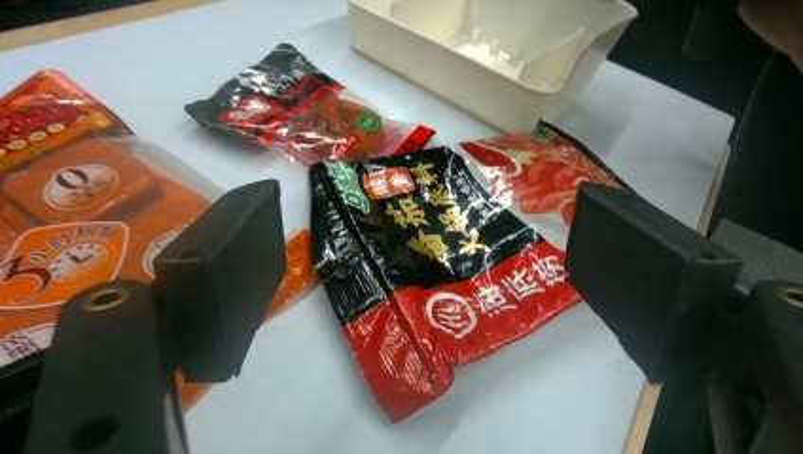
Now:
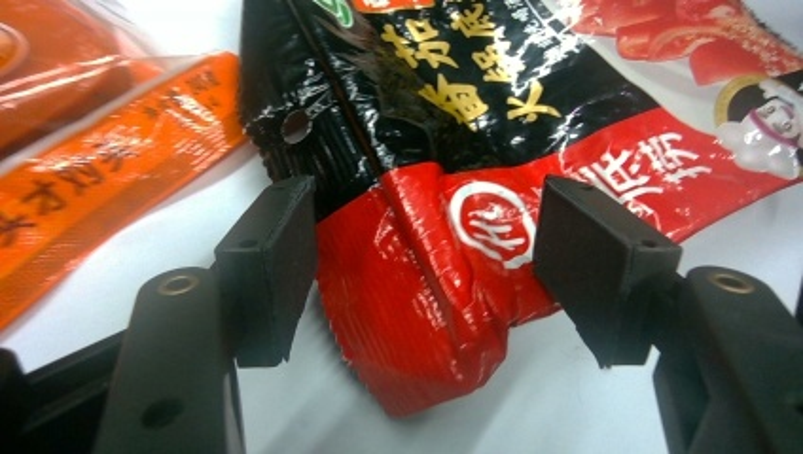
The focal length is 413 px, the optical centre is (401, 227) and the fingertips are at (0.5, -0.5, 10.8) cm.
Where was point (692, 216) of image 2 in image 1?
[559, 304]
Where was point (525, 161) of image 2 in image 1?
[469, 278]
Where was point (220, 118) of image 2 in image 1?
[302, 266]
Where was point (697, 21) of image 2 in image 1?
[566, 188]
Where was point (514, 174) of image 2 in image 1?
[462, 286]
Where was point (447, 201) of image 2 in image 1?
[424, 305]
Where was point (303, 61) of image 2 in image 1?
[346, 236]
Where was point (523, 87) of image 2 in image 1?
[469, 234]
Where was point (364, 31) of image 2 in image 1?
[376, 212]
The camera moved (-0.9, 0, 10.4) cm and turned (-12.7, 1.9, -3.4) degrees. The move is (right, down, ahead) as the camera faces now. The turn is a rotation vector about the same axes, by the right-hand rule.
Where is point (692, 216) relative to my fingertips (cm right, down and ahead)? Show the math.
In image 1: (559, 304)
Lens distortion: small
Corrected for the turn = (559, 304) rotated by (12.7, -1.9, 3.4) degrees = (539, 220)
Shift in x = 539 - 692 = -153 px
Pixels from centre = 539 - 401 = 138 px
Depth = (focal length * move right - pixels from centre * move ahead) / shift = (413 * (-0.9) - 138 * 10.4) / (-153) = (-371.7 - 1435.2) / (-153) = -1806.9 / (-153) = 11.8 cm
Right of the camera = (x - centre x) * depth / focal length = (692 - 401) * 11.8 / 413 = 8.3 cm
Down from the camera = (y - centre y) * depth / focal length = (216 - 227) * 11.8 / 413 = -0.3 cm
From the fingertips = (right, down, depth) - fingertips = (8.3, -0.3, 11.8) - (0.5, -0.5, 10.8) = (7.8, 0.2, 1.0) cm
Would the fingertips close on that exact spot? no
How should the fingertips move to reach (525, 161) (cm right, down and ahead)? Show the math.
In image 1: (469, 278)
Lens distortion: small
Corrected for the turn = (469, 278) rotated by (12.7, -1.9, 3.4) degrees = (454, 190)
Shift in x = 454 - 525 = -71 px
Pixels from centre = 454 - 401 = 53 px
Depth = (focal length * move right - pixels from centre * move ahead) / shift = (413 * (-0.9) - 53 * 10.4) / (-71) = (-371.7 - 551.2) / (-71) = -922.9 / (-71) = 13.0 cm
Right of the camera = (x - centre x) * depth / focal length = (525 - 401) * 13.0 / 413 = 3.9 cm
Down from the camera = (y - centre y) * depth / focal length = (161 - 227) * 13.0 / 413 = -2.1 cm
From the fingertips = (right, down, depth) - fingertips = (3.9, -2.1, 13.0) - (0.5, -0.5, 10.8) = (3.4, -1.6, 2.2) cm
Would the fingertips close on that exact spot? no
